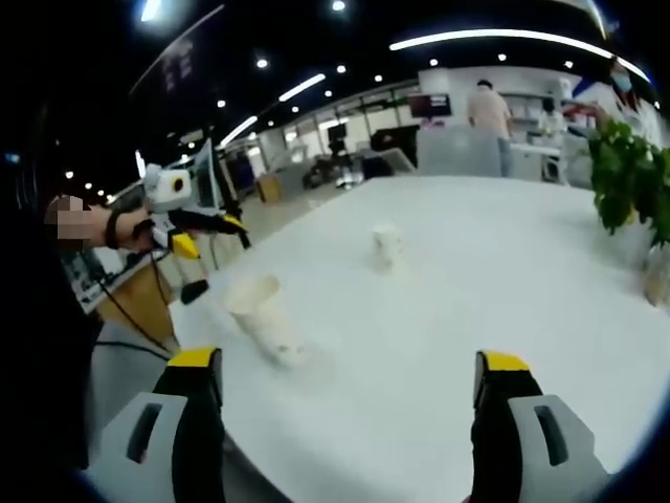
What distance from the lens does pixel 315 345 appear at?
0.293 meters

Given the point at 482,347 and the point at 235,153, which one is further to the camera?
the point at 235,153

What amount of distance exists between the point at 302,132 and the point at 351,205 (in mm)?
5293

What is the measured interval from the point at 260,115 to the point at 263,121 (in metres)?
0.206

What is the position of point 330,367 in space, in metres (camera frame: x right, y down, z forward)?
(-0.020, 0.140, 0.254)

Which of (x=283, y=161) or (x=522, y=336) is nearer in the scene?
(x=522, y=336)

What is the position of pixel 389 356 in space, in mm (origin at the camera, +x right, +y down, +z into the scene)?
(53, 124, 249)

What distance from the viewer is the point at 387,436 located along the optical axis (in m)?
0.160

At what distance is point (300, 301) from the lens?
0.391 m

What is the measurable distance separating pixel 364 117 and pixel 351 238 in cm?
556.1

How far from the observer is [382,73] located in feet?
12.871

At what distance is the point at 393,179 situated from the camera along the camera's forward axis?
1.113 metres

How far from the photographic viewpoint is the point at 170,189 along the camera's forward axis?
9.71 inches

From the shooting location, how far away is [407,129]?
4.565 metres

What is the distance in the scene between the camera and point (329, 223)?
717mm

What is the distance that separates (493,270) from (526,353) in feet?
0.577

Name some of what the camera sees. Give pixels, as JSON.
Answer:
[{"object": "plant", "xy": [628, 173]}]

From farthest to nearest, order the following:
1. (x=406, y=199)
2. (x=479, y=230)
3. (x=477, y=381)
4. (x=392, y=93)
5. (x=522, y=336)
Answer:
(x=392, y=93), (x=406, y=199), (x=479, y=230), (x=522, y=336), (x=477, y=381)
